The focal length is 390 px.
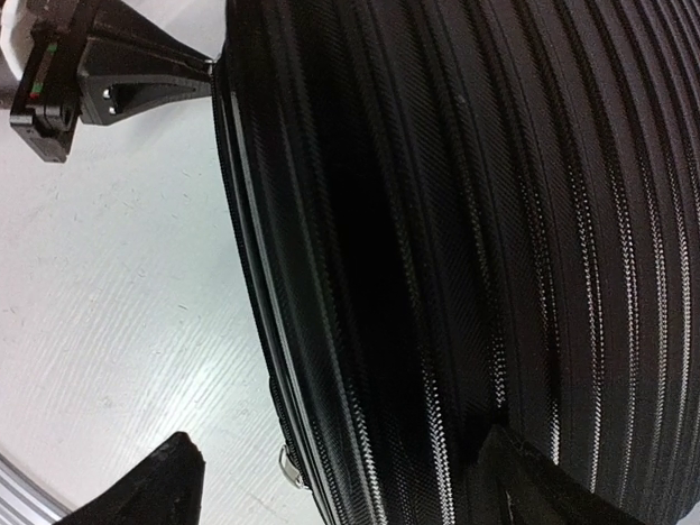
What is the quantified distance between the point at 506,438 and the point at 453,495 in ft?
0.07

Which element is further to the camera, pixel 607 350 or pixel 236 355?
pixel 236 355

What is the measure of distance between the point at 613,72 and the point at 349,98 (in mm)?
87

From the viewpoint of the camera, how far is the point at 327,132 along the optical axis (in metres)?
0.09

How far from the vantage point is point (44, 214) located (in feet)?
0.84

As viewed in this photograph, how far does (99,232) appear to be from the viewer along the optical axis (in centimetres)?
26.8

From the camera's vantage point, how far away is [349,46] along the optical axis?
0.08 meters

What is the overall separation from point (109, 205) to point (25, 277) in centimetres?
10.6

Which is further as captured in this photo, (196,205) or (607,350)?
(196,205)

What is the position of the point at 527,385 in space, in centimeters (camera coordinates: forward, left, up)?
(9.3, -4.8, -3.3)

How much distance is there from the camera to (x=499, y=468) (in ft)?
0.29

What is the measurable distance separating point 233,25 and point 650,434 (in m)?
0.19

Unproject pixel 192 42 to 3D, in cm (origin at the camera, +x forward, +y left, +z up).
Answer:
(28.1, 13.7, 19.4)

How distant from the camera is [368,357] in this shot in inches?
3.51

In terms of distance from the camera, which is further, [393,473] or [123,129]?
[123,129]

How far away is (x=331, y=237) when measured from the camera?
0.288 ft

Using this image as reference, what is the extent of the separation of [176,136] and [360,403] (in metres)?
0.28

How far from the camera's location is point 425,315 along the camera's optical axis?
0.09m

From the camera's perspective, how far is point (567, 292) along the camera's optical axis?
93mm

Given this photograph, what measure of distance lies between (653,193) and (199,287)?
0.951 ft

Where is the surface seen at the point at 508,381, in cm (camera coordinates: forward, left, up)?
(9.2, -4.2, -3.1)
